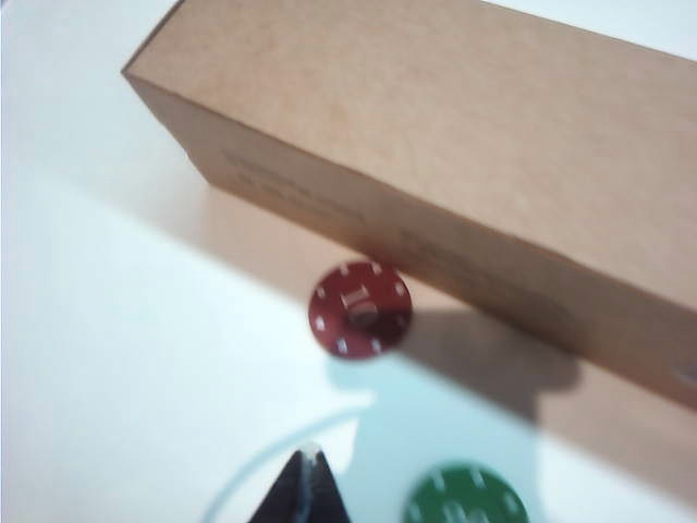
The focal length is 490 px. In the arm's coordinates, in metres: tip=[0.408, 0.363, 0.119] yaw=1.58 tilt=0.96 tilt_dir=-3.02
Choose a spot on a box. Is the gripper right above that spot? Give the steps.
Box: pixel (457, 163)
Where the gripper would land: (365, 460)
Gap right in the image ≈ 0.033 m
Gap up in the image ≈ 0.069 m
Image right, in the arm's axes = (cos(yaw), sin(yaw)) = (cos(1.58), sin(1.58)) = (-0.009, 1.000)
Image up, in the arm's axes = (-sin(yaw), cos(yaw)) = (-1.000, -0.009)
Move = gap right · image right + gap up · image up = 0.033 · (-0.009, 1.000) + 0.069 · (-1.000, -0.009) = (-0.069, 0.032) m
Goal = tip + move = (0.408, 0.363) + (-0.069, 0.032) = (0.339, 0.395) m
Distance to move = √((-0.069)² + 0.032²) = 0.076 m
Lined up (within 0.02 m)? 0.076 ≥ 0.02, so no
